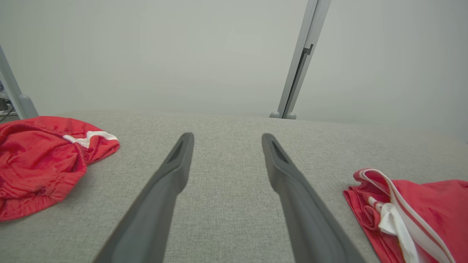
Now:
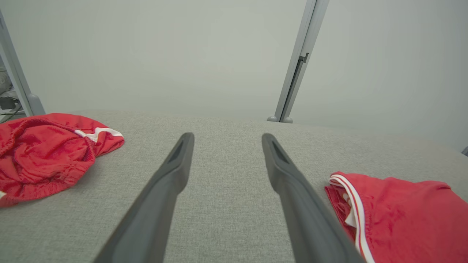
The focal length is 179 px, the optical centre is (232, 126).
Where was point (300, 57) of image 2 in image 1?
[304, 49]
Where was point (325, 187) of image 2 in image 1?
[344, 191]
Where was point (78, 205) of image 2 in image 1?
[68, 223]
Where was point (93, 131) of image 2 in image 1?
[84, 135]
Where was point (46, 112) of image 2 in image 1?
[38, 114]
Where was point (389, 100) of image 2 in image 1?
[395, 92]
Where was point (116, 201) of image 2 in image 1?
[111, 217]
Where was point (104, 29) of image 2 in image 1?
[96, 23]
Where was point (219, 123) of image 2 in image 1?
[222, 122]
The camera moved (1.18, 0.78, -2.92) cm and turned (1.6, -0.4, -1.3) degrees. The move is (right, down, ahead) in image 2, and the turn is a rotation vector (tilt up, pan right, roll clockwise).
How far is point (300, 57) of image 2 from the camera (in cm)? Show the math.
Match in image 1: (304, 49)
Lens distortion: small
Corrected for the turn = (304, 49) rotated by (-1.6, 0.4, 1.3) degrees = (306, 56)
Shift in x = 306 − 300 = 6 px, too small to triangulate
Depth ≈ 65.0 cm
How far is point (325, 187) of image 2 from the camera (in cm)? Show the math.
Match in image 1: (344, 191)
Lens distortion: small
Corrected for the turn = (344, 191) rotated by (-1.6, 0.4, 1.3) degrees = (345, 200)
Shift in x = 345 − 325 = 20 px
Pixels from centre = 345 − 232 = 113 px
Depth = (focal length × move right − pixels from centre × move ahead) ÷ shift = (179 × 1.18 − 113 × (-2.92)) ÷ 20 = (211.22 − (-329.96)) ÷ 20 = 541.18 ÷ 20 = 27.1 cm
